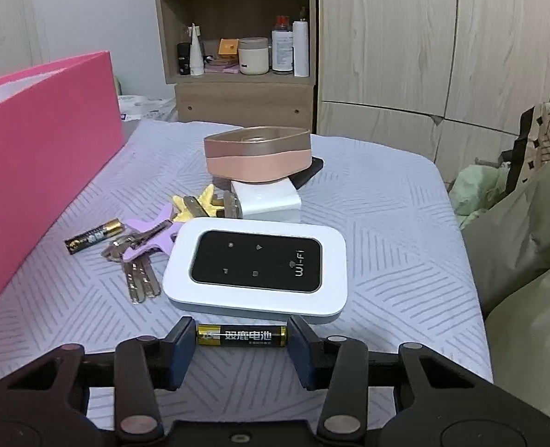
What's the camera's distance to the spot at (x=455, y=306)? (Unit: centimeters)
approximately 18.5 cm
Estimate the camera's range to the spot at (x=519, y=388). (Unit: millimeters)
approximately 186 mm
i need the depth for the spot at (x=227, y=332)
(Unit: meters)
approximately 0.149 m
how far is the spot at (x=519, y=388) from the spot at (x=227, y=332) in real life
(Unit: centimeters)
approximately 22.0 cm
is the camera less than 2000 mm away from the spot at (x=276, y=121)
yes
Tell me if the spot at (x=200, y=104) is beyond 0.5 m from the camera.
yes
